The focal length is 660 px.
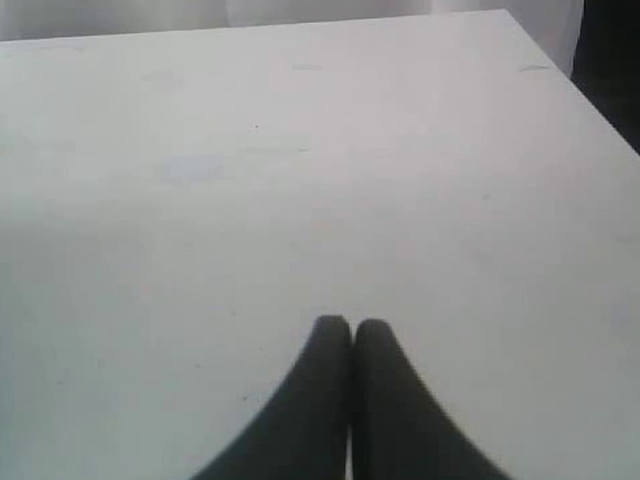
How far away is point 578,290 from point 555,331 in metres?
0.035

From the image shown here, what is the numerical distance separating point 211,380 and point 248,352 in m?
0.022

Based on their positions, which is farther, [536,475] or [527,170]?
[527,170]

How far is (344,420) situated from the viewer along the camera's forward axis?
0.095 m

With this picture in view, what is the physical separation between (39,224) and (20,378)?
5.17 inches

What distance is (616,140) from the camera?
467mm

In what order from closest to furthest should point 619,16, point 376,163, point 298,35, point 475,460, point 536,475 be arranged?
point 475,460, point 536,475, point 376,163, point 298,35, point 619,16

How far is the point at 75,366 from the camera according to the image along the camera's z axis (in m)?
0.332

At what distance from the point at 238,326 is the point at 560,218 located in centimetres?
20.5

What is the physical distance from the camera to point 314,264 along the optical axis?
14.92 inches

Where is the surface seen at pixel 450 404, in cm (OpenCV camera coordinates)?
(5.8, 7.3, 29.5)

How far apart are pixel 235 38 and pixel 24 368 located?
44.7 cm

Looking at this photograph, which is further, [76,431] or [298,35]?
[298,35]

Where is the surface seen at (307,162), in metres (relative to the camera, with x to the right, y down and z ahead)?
(-0.009, -0.056, 0.471)

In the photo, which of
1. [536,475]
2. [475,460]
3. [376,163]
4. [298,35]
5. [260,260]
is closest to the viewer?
[475,460]

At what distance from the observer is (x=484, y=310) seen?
1.118 ft

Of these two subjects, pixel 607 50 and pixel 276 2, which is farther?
pixel 607 50

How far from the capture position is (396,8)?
0.783 m

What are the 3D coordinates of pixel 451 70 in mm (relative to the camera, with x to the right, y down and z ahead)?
(120, -155, 586)

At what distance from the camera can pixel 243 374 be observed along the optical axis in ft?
1.050

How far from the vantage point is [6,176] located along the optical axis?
0.482 meters

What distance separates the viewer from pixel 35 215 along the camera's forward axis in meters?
0.439

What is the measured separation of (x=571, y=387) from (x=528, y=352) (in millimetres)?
26
